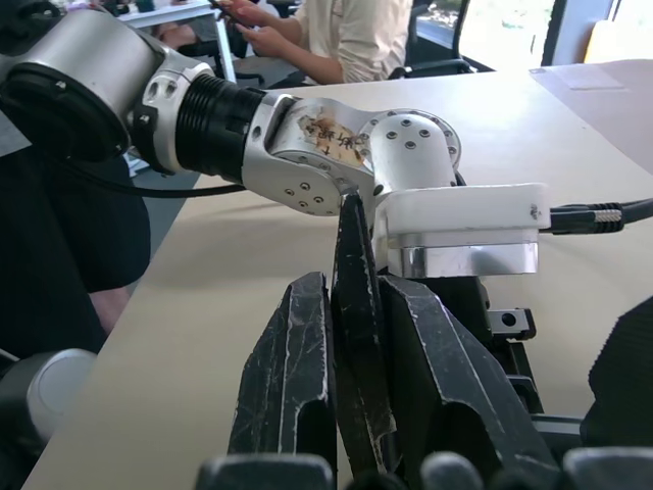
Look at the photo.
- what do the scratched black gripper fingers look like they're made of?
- black-coated metal, by the look of it
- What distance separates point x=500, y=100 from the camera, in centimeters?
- The range from the camera to point x=500, y=100 is 47.5 cm.
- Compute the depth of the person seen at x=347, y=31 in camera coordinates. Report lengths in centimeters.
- The person seen at x=347, y=31 sits 110.5 cm from the camera.
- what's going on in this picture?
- black gripper fingers are in front of a silver and black robot arm with a white part on its end, over a light table, with people in the background.
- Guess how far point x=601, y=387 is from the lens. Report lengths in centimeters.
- Point x=601, y=387 has a depth from the camera of 10.3 cm.
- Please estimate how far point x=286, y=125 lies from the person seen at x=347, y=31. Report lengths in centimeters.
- Between point x=286, y=125 and the person seen at x=347, y=31, the distance is 103.1 cm.
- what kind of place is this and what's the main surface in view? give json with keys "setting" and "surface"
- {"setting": "indoor office or lab", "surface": "light beige tabletop"}
